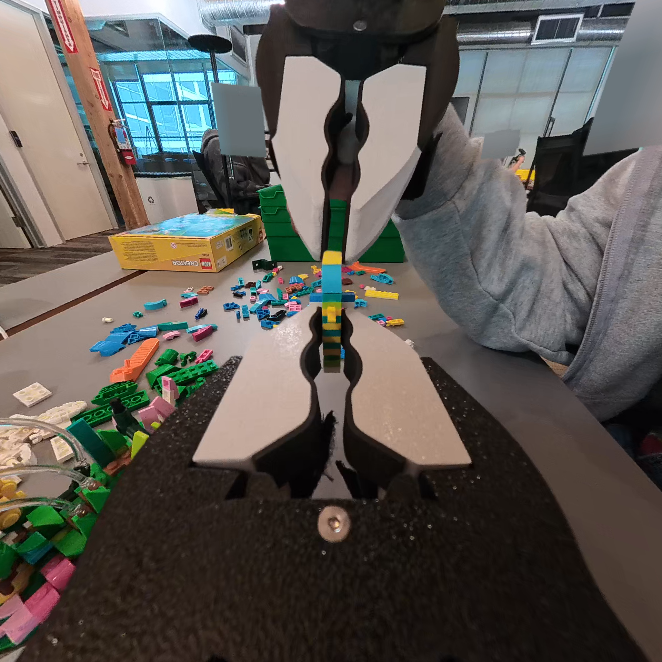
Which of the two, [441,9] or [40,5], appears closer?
[441,9]

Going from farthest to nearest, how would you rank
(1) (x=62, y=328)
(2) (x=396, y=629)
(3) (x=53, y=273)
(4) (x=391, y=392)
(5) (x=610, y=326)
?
(3) (x=53, y=273) > (1) (x=62, y=328) > (5) (x=610, y=326) > (4) (x=391, y=392) > (2) (x=396, y=629)

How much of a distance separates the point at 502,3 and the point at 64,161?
19.989 feet

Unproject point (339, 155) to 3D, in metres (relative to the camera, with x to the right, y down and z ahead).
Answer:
(0.005, -0.104, 0.165)

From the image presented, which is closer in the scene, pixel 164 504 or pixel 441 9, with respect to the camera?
pixel 164 504

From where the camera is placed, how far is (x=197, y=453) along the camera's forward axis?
6.5 cm

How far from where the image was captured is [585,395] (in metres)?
0.265

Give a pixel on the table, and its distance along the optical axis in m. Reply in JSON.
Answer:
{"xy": [501, 387], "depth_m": 0.245}

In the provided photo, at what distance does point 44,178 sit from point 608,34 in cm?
845.1

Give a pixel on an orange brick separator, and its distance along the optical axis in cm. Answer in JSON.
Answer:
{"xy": [136, 361], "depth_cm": 26.6}

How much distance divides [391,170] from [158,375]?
24.3 cm

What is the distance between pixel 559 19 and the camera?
4471 mm

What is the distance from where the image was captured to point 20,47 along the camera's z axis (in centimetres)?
311.0

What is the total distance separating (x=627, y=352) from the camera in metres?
0.226

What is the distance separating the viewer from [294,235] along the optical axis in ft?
1.738

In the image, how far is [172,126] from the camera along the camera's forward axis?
481.5cm

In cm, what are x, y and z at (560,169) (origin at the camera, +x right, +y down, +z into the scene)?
(165.6, -116.1, 200.1)

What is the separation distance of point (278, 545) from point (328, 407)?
180mm

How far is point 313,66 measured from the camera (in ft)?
0.405
